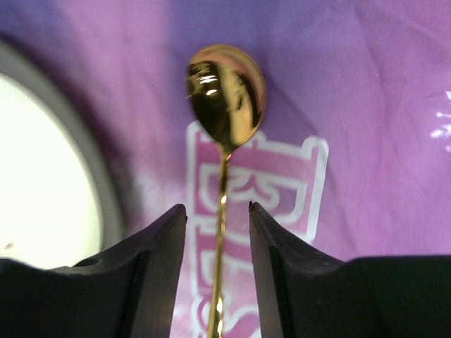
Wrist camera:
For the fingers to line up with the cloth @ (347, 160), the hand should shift 0.06m right.
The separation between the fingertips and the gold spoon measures 0.06m.
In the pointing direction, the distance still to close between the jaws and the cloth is 0.01m.
